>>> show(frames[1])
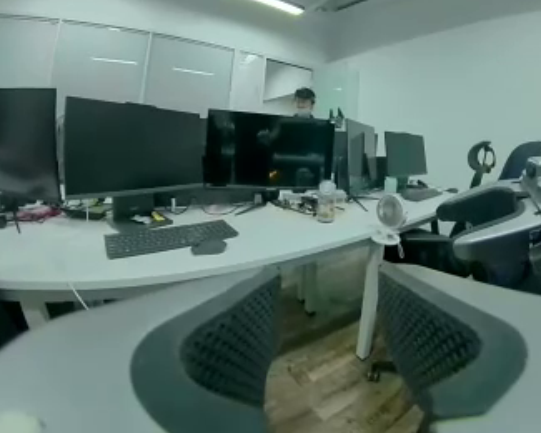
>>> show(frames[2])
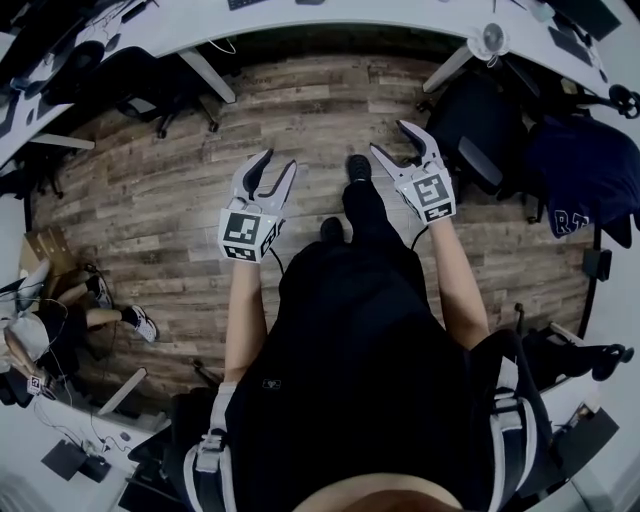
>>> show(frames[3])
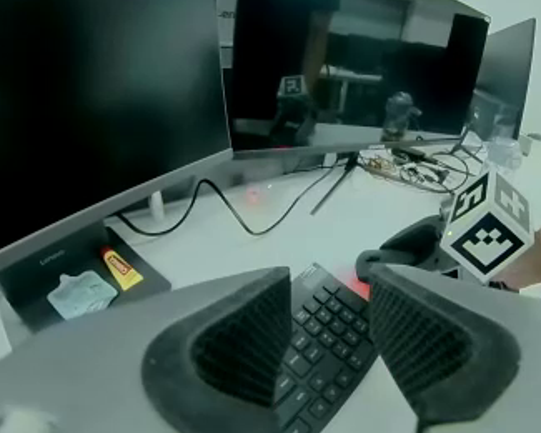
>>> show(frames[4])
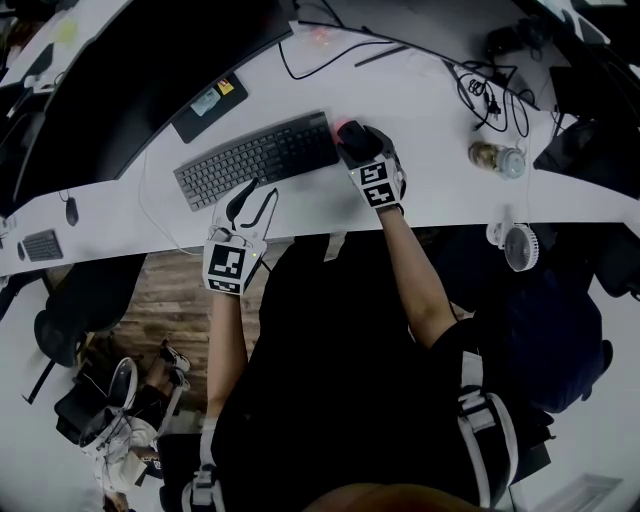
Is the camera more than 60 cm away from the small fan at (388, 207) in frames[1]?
yes
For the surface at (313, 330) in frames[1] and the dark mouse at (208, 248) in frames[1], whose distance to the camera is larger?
surface at (313, 330) in frames[1]
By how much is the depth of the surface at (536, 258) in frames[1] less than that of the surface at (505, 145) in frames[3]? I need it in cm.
18.0
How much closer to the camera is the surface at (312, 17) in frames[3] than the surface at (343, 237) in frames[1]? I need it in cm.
62.5
